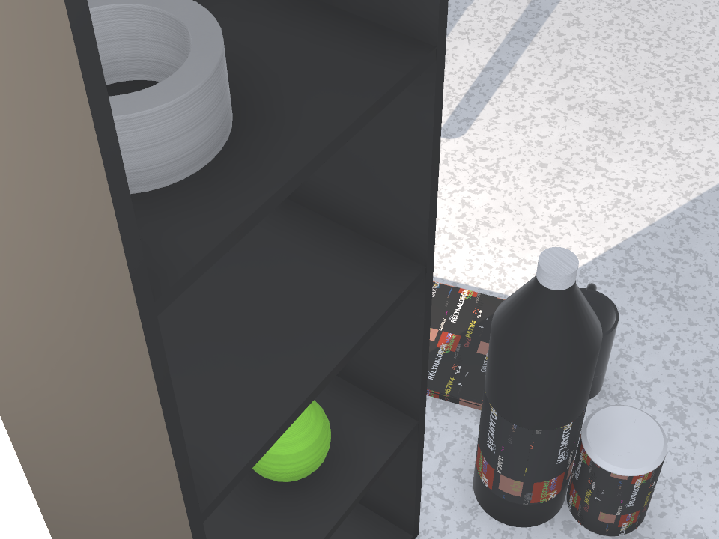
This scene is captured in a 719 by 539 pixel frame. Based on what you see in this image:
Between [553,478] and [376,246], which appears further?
[553,478]

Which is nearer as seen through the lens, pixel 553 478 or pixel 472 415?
pixel 553 478

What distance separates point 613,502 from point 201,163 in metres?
0.578

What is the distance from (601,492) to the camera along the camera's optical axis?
96.5 cm

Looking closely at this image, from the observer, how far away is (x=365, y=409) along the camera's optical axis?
2.902ft

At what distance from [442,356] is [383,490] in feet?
0.674

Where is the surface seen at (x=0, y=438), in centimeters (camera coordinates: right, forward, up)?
(-35.6, 109.6, -16.8)

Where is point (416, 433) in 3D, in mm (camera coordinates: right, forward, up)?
(46, 889, -132)

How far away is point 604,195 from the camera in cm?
132.8

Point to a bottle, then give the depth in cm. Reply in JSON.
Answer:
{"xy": [535, 394], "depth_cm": 87.5}

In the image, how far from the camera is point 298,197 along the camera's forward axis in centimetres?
78.4

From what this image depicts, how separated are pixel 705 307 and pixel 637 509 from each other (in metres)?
0.309

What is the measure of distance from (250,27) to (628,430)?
52.5 cm

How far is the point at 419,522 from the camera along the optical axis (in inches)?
39.46

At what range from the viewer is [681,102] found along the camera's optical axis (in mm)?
1447

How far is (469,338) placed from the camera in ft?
3.822

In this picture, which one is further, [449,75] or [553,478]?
[449,75]

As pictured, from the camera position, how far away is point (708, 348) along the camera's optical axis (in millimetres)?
1164
